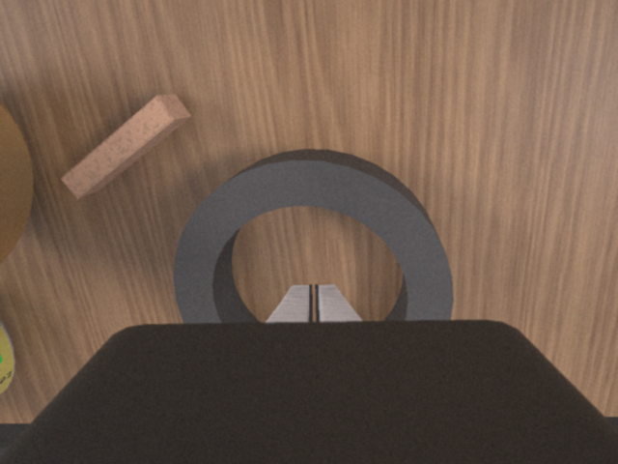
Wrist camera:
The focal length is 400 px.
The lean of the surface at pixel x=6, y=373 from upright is 1 degree.
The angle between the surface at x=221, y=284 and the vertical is 0 degrees.
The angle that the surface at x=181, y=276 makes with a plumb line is 90 degrees.
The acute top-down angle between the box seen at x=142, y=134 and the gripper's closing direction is 34 degrees.
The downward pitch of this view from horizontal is 68 degrees.
